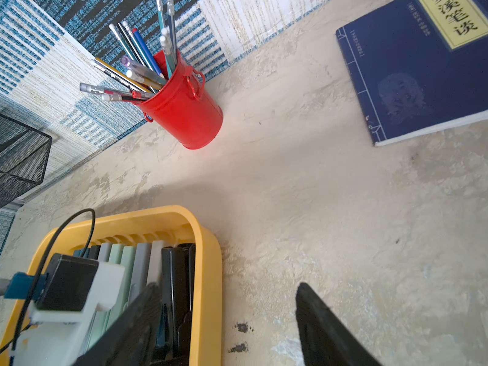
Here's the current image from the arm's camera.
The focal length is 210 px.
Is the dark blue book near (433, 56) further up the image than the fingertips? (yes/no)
Yes
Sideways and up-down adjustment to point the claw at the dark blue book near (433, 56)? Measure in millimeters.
Right 215 millimetres; up 101 millimetres
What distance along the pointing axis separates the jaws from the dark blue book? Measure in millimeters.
188 millimetres
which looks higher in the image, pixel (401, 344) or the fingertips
The fingertips
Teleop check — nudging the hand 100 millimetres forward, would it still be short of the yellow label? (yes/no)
Yes
